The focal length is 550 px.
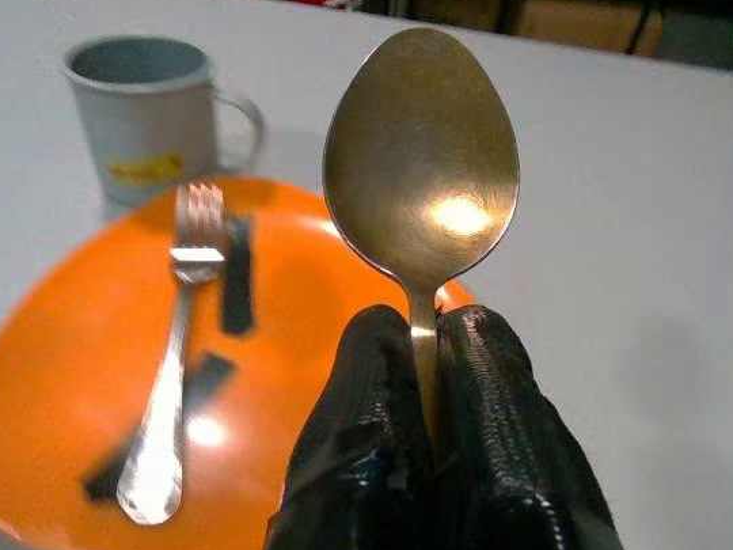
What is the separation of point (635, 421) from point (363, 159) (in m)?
0.206

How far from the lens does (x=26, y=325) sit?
255 mm

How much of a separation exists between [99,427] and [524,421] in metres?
0.212

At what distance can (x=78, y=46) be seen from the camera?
1.065ft

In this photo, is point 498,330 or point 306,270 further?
point 306,270

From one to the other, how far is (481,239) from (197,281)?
20.5 centimetres

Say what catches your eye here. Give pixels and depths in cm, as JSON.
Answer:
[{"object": "spoon", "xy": [421, 167], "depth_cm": 12.4}]

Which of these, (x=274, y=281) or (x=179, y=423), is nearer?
(x=179, y=423)

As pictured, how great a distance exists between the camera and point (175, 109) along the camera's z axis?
306mm

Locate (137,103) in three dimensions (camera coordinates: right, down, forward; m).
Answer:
(-0.119, -0.089, 0.293)

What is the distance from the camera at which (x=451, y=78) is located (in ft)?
0.412

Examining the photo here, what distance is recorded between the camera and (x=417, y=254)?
12.1 centimetres

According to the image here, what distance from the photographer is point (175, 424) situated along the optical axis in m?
0.231

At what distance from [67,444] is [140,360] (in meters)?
0.048

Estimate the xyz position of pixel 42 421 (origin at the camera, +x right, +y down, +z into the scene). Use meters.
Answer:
(-0.131, 0.059, 0.225)

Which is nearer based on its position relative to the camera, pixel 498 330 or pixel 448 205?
pixel 498 330

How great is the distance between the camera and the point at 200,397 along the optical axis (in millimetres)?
244

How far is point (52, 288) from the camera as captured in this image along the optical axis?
0.272m
